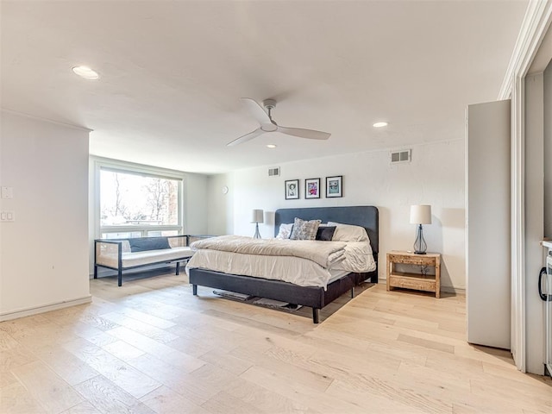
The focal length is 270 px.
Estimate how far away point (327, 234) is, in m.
4.60
